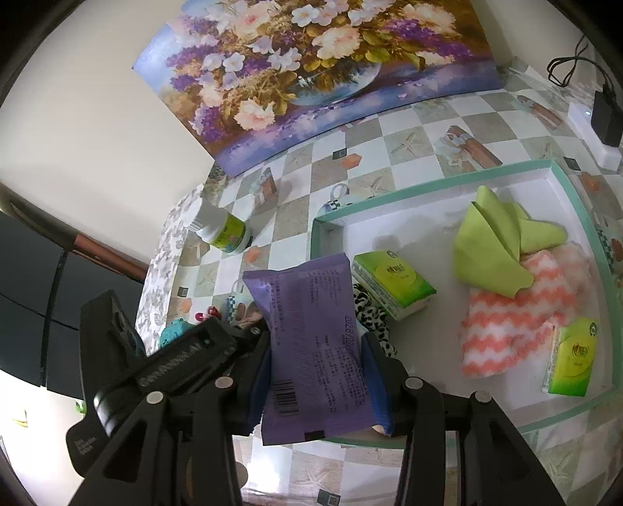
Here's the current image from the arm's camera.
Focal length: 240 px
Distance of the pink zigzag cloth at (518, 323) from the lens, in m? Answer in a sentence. The pink zigzag cloth at (518, 323) sits 0.112 m from the camera.
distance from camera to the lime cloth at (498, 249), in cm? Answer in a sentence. The lime cloth at (498, 249) is at a depth of 14.6 cm.
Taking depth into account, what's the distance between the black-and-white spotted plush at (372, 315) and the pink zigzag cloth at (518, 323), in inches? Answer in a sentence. distance from the black-and-white spotted plush at (372, 315) to the pink zigzag cloth at (518, 323) is roughly 4.4 in
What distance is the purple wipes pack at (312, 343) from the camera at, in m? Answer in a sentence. The purple wipes pack at (312, 343) sits 0.105 m from the camera.
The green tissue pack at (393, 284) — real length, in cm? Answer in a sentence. Judging from the image, the green tissue pack at (393, 284) is about 6.7 cm long.
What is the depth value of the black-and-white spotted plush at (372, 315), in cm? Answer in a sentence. In camera coordinates, the black-and-white spotted plush at (372, 315) has a depth of 18.0 cm.
